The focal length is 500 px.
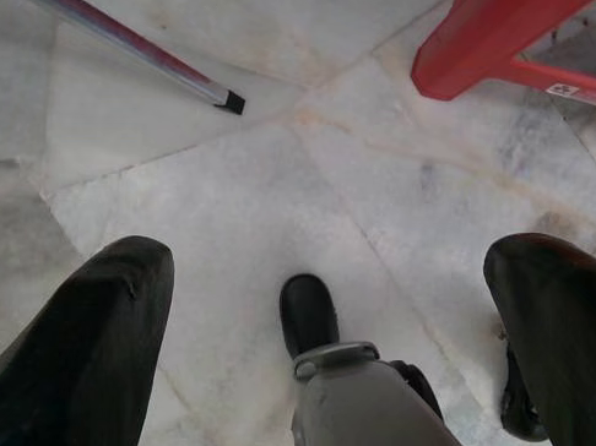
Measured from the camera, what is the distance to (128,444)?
79 mm

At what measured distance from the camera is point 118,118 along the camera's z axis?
64.6 centimetres

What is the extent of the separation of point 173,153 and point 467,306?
435 mm

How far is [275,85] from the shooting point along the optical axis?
0.655 meters

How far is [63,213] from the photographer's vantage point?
0.642m

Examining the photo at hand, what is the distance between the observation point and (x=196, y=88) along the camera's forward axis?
587 millimetres

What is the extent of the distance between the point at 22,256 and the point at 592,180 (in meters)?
0.757

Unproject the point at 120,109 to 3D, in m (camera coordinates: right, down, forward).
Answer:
(-0.229, -0.147, 0.646)

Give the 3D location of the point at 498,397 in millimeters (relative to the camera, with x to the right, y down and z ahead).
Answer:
(265, 231, 657)

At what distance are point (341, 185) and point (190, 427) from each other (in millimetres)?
368

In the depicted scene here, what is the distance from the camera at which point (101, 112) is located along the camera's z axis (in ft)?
2.117

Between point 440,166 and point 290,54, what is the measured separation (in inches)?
9.73

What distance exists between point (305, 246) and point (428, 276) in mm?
166

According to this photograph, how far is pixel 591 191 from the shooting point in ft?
2.191

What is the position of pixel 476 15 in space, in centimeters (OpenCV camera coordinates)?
(17.6, -20.5, 48.9)

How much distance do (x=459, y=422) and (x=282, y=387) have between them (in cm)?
23.7

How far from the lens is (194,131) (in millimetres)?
649

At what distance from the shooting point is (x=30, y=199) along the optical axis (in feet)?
2.104
